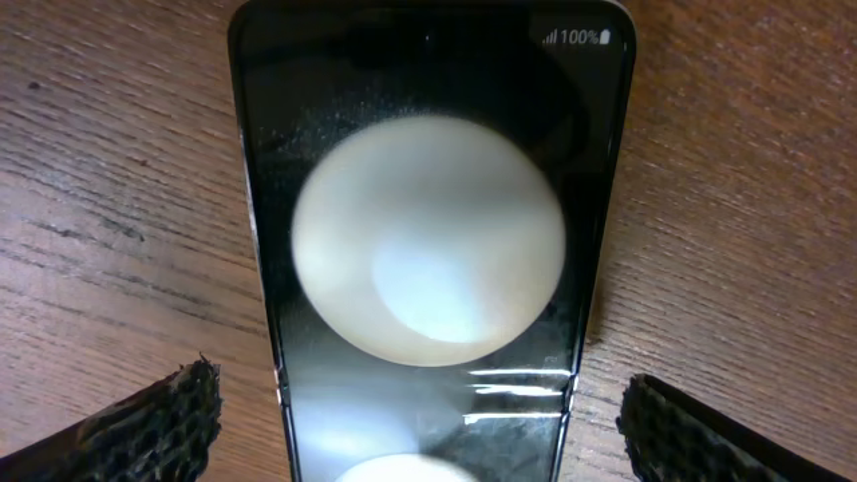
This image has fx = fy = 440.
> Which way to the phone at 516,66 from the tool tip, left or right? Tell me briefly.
The phone at 516,66 is positioned to the gripper's right.
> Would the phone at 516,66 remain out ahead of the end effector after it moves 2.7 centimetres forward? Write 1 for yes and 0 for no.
0
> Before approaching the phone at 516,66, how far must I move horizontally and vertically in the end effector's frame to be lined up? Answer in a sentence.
The gripper should go 1.7 centimetres to the right and 6.6 centimetres up.
